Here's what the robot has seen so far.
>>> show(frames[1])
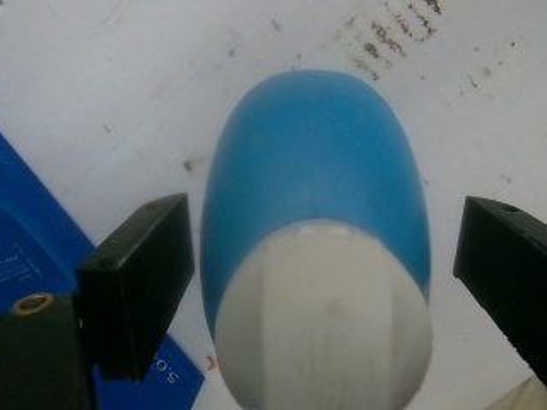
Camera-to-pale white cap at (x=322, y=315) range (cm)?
4.7

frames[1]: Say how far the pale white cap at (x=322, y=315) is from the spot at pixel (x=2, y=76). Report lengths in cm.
28.3

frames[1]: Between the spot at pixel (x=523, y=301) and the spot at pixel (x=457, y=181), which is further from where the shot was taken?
spot at pixel (x=457, y=181)

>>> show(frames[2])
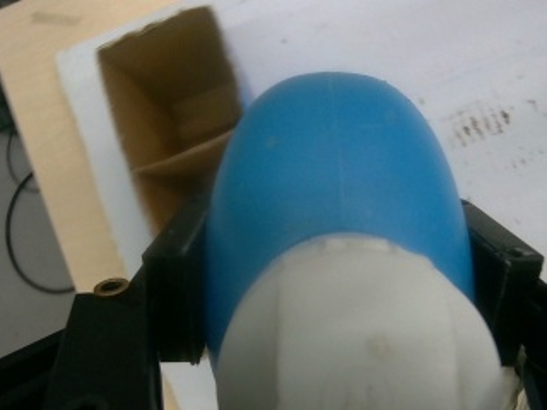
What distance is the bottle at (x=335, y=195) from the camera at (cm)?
7.2

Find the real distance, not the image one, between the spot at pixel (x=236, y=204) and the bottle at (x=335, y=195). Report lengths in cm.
2.2

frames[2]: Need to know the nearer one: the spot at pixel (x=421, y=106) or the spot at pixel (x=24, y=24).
spot at pixel (x=421, y=106)

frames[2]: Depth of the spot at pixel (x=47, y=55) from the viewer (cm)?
48.9

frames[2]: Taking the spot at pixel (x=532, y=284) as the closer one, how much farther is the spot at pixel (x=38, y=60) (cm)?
41.8

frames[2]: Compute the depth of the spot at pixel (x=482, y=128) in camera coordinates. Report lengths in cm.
41.2

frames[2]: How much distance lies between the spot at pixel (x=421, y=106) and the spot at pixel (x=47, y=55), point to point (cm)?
47.6

